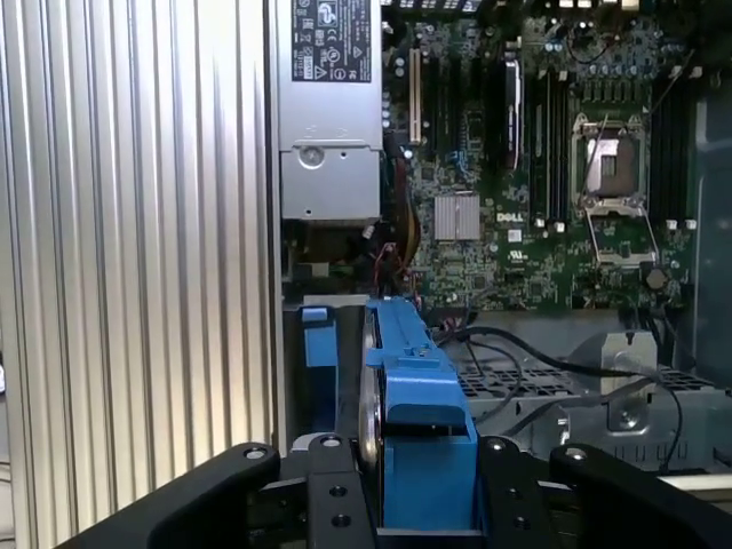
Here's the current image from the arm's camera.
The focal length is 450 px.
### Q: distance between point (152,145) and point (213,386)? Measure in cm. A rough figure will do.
Around 24 centimeters.

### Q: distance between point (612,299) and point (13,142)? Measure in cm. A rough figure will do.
Around 61 centimeters.

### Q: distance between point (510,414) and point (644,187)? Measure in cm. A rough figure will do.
Around 27 centimeters.

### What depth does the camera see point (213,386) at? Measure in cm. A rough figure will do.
Around 46 centimeters.

